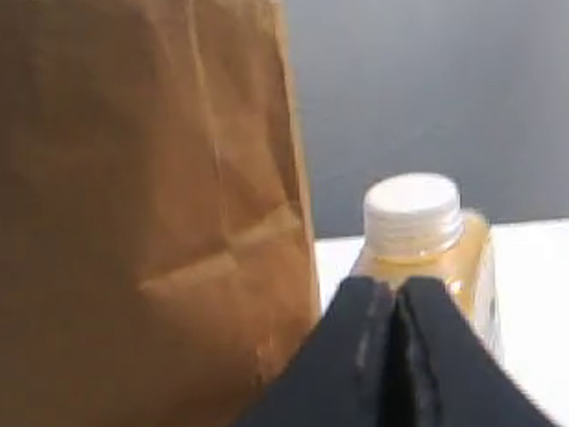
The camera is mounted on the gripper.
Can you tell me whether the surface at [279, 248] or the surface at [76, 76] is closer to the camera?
The surface at [76, 76].
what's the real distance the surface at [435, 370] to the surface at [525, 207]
~99.6 cm.
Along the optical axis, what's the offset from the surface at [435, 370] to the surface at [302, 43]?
~93.9 cm.
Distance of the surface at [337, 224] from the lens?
~111.0 cm.
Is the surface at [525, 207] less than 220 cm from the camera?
Yes.
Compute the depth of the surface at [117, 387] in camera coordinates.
~42.2 cm.
